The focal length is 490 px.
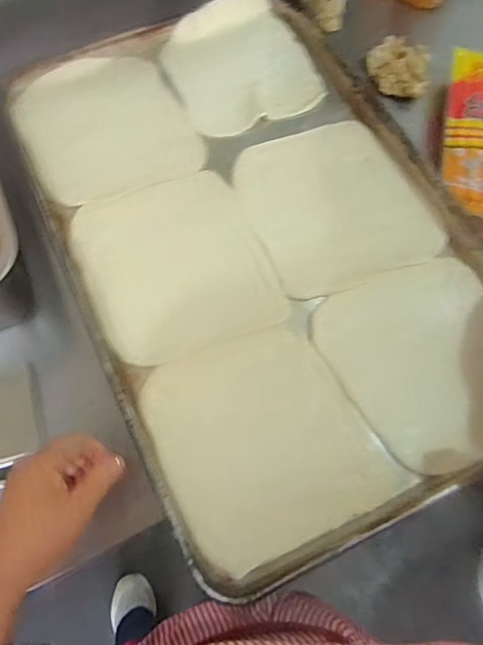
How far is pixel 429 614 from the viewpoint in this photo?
126.5 centimetres

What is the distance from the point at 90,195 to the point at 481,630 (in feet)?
4.288

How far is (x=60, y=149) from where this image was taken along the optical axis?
52.9cm

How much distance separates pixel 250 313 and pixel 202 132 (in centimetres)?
22.6

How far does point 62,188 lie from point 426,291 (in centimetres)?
40.2

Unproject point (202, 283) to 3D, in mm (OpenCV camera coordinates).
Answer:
(-42, -43, 512)

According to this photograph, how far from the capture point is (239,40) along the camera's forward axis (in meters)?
0.599

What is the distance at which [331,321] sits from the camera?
0.516 m

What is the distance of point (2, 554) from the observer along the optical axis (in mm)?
332

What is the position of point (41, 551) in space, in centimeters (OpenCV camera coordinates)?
(-14.2, 15.9, 34.5)

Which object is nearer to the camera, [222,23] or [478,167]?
[222,23]

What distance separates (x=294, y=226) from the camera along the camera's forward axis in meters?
0.546

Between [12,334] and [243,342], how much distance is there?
28.1 centimetres

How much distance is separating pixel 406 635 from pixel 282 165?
46.05 inches

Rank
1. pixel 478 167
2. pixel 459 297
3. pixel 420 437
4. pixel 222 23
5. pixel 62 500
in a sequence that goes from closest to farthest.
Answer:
1. pixel 62 500
2. pixel 420 437
3. pixel 459 297
4. pixel 222 23
5. pixel 478 167

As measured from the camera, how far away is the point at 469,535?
1.296 meters

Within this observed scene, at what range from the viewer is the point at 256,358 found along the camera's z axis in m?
0.507

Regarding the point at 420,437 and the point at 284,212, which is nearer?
the point at 420,437

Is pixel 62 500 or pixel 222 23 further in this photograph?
pixel 222 23

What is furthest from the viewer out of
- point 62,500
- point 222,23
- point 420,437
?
point 222,23

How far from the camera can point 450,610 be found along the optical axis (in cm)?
126.7

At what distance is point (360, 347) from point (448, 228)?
0.572 feet

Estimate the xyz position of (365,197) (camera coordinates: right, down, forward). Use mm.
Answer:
(136, -144, 567)
